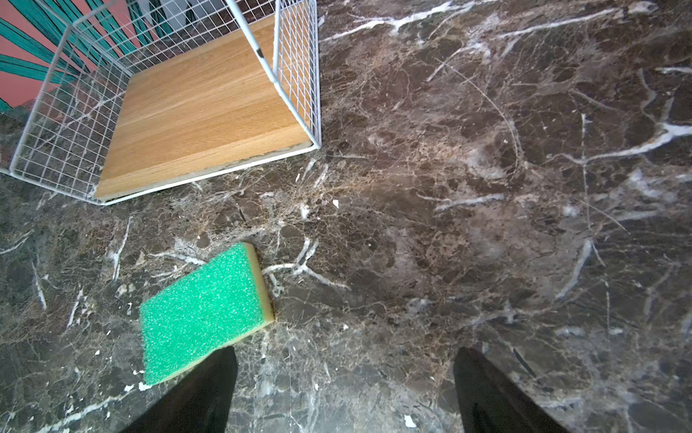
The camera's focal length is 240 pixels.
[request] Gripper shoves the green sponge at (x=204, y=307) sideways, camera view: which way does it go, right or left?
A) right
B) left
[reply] B
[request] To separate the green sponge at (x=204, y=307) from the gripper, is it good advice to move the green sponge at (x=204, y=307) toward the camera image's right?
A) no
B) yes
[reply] A
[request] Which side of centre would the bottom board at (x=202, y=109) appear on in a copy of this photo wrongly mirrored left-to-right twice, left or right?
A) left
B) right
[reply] A
